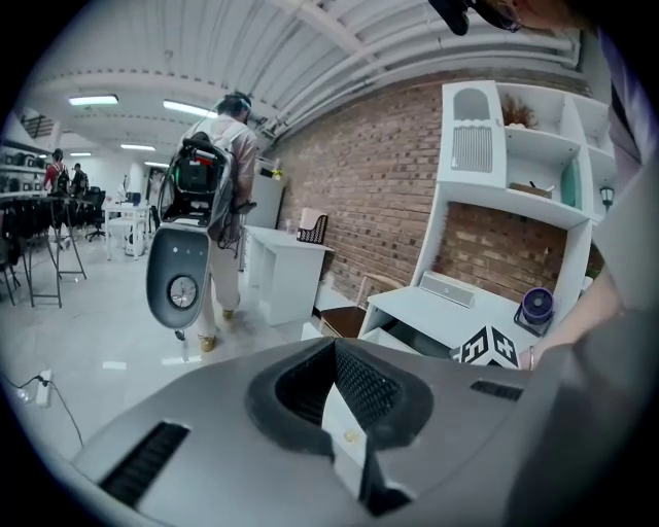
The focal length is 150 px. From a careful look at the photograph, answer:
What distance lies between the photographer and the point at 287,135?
2442 mm

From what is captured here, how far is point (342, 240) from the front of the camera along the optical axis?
1420 mm

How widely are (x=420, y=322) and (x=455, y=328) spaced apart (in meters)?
0.121

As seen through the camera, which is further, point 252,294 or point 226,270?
point 252,294

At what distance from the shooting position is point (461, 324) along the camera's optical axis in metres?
0.373

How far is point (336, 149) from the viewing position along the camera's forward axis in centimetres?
150.8

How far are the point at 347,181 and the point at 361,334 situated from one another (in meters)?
1.352

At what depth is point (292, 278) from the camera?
1265mm

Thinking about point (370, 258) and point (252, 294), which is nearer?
point (370, 258)

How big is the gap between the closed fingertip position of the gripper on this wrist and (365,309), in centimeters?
117.1

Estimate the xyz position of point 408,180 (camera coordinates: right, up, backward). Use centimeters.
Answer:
(54.7, 57.8, -97.9)

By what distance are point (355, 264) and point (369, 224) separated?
0.344 metres

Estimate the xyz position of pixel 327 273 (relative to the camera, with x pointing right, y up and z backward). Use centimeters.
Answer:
(-4.0, -12.4, -154.1)

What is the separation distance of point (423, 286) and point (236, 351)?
123.5 cm

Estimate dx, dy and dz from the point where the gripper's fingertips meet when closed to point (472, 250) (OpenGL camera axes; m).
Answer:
(0.787, 0.112, -0.595)

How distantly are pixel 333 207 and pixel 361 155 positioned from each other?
567mm

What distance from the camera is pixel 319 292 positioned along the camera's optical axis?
1613 mm

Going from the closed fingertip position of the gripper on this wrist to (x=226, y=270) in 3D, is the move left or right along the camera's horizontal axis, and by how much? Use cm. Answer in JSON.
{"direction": "left", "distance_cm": 67.2}

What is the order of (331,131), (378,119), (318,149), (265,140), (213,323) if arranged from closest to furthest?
1. (213,323)
2. (378,119)
3. (331,131)
4. (318,149)
5. (265,140)

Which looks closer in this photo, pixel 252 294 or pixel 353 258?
pixel 353 258

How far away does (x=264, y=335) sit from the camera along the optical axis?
3.716 feet

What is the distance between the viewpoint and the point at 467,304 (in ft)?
1.719

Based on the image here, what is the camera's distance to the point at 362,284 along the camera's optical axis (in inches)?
43.01

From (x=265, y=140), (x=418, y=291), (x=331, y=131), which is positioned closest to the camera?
(x=418, y=291)

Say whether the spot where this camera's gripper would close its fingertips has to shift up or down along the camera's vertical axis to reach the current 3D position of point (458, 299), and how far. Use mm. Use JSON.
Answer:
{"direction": "down", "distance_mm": 112}

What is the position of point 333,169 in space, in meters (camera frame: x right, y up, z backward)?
(0.012, 0.992, -1.538)

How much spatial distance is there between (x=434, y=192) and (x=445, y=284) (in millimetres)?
626
